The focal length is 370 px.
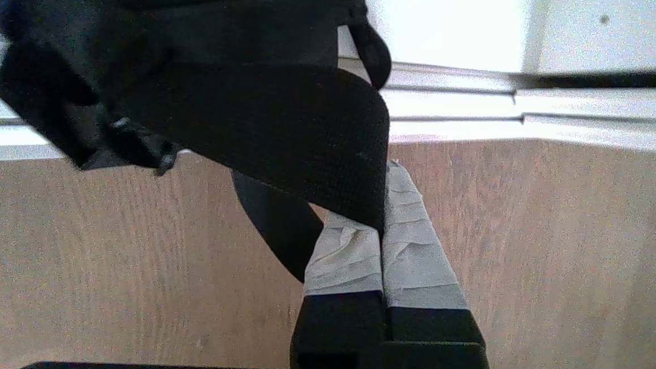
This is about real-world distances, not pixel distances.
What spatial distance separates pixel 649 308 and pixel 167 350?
4.830 feet

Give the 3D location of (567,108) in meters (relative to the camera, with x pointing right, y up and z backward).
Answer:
(0.342, 0.109, -0.512)

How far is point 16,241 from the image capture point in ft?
1.122

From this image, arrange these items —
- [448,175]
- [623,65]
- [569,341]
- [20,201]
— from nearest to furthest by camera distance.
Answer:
1. [20,201]
2. [623,65]
3. [448,175]
4. [569,341]

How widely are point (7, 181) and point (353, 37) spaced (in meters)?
0.369

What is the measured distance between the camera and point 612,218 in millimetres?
968

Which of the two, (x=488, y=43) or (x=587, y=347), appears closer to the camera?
(x=488, y=43)

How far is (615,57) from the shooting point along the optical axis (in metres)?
0.476

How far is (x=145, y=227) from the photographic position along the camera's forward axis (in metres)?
0.398

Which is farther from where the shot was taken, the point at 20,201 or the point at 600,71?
the point at 600,71

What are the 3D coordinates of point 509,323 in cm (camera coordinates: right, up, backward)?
(41.6, -31.9, -82.4)

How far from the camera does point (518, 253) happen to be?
814 millimetres

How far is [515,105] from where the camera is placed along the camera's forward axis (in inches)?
23.01

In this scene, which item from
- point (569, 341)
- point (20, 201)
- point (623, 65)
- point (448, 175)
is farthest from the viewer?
point (569, 341)

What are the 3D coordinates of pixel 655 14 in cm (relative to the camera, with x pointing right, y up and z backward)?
(40.2, 20.8, -43.8)

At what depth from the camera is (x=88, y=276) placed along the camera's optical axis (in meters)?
0.376

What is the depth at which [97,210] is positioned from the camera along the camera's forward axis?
373 millimetres

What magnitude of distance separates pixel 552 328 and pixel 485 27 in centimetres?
78.8

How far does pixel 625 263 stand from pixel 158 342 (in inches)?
48.63

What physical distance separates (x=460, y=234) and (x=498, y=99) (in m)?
0.260

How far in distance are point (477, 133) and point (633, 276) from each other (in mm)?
928

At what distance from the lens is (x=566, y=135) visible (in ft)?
1.755

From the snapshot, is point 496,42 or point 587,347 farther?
point 587,347
